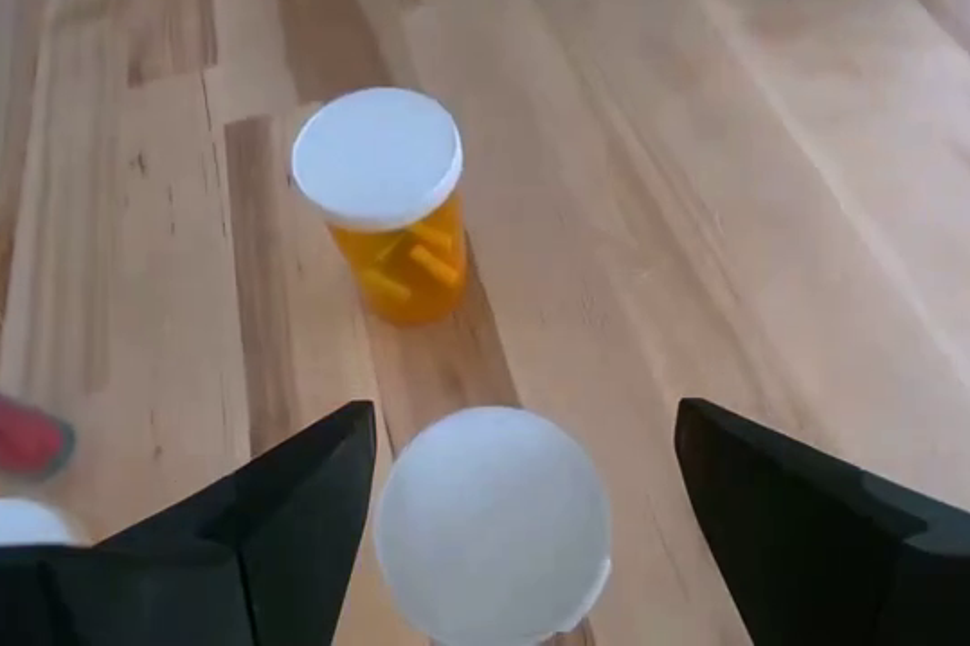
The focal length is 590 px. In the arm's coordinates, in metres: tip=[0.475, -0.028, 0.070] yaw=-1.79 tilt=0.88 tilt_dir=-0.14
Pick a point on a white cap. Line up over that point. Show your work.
White cap: at (377, 159)
Where the gripper would land: (537, 435)
Gap right in the image ~ -0.039 m
Gap up in the image ~ 0.076 m
Image right, in the arm's axes = (cos(yaw), sin(yaw)) = (cos(-1.79), sin(-1.79)) = (-0.217, -0.976)
Image up, in the arm's axes = (-sin(yaw), cos(yaw)) = (0.976, -0.217)
Move = gap right * image right + gap up * image up = -0.039 * (-0.217, -0.976) + 0.076 * (0.976, -0.217) = (0.083, 0.022) m
New position = tip + move = (0.475, -0.028) + (0.083, 0.022) = (0.558, -0.006) m
Length of the move = sqrt(0.083**2 + 0.022**2) = 0.086 m
Lined up before moving (within 0.02 m)? 0.086 >= 0.02, so no
